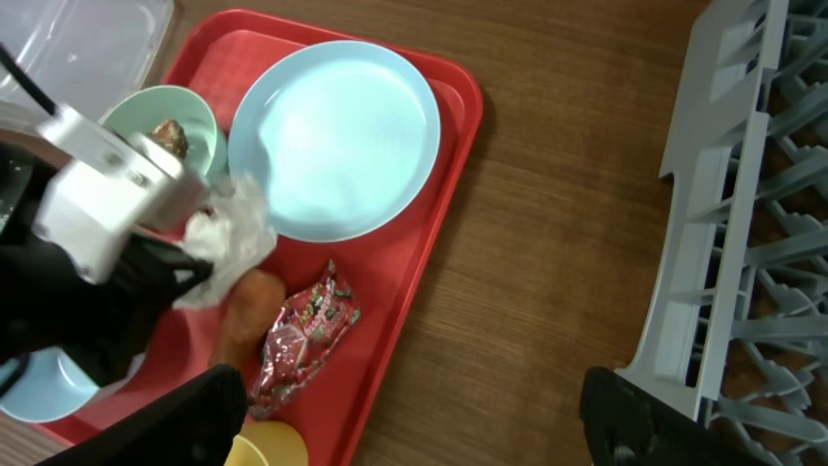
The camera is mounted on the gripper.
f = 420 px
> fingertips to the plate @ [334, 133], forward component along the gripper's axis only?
About 30.4 centimeters, forward only.
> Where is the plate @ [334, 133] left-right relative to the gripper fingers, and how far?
Best guess: 6.9 centimeters to the left.
